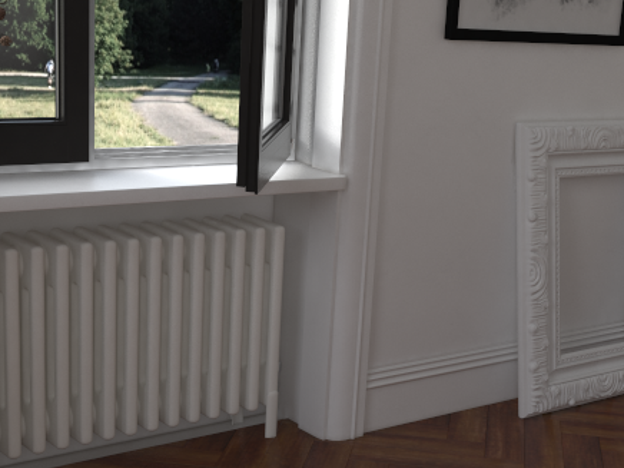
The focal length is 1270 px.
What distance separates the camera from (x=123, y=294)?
3901 mm

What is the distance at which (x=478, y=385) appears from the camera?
15.2ft

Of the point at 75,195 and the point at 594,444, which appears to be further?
the point at 594,444

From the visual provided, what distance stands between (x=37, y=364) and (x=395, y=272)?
1.23 metres

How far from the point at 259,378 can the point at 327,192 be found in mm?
669

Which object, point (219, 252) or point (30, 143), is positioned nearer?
point (30, 143)

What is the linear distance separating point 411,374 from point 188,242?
96 cm

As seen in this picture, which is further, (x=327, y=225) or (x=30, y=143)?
(x=327, y=225)

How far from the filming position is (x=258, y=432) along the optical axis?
4.30 metres

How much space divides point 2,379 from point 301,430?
3.52 feet

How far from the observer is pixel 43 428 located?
148 inches

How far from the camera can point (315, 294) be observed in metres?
4.22

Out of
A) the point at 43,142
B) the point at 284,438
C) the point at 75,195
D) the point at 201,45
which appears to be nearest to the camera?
the point at 75,195

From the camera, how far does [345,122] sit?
405cm

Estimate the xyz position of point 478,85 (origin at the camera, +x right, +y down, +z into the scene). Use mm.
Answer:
(567, -506, 4336)

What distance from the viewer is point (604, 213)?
4869 millimetres

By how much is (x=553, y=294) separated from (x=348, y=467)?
1088 millimetres

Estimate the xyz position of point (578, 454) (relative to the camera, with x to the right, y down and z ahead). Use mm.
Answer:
(909, 752, 4237)

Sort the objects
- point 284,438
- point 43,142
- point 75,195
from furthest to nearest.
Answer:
point 284,438, point 43,142, point 75,195

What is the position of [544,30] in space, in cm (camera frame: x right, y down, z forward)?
(81, -71, 444)

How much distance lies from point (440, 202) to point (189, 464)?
1214 millimetres

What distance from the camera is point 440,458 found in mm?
4147

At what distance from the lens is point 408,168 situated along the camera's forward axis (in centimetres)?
423
